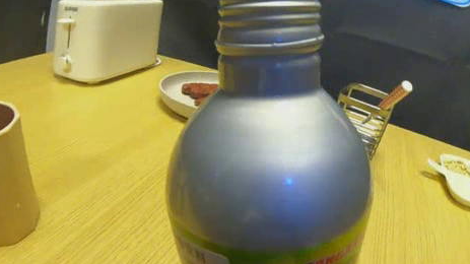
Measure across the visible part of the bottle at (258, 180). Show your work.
Actual size ≈ 5.7 cm
Endpoints: (172, 158), (369, 209)
Size in the image = √((369 − 172)² + (209 − 158)²) = 203 px
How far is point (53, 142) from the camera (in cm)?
34.7
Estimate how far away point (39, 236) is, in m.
0.218
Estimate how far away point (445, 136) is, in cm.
71.7
